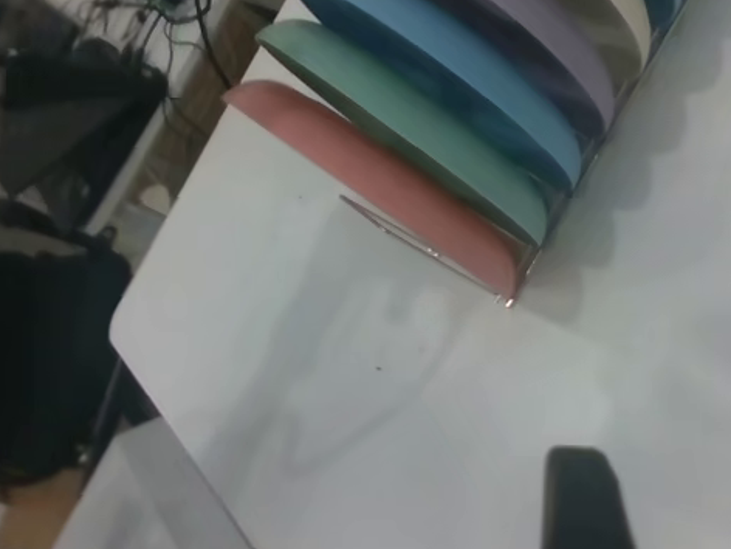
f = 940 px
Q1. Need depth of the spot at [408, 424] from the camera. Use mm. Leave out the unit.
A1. 604

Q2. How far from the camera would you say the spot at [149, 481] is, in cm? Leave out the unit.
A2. 149.2

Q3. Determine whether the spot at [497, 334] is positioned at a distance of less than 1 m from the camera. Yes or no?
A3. Yes

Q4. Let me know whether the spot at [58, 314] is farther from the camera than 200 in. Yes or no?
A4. No

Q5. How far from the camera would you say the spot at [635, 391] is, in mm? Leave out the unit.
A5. 486

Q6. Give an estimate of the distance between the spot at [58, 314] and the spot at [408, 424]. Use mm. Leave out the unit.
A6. 1818

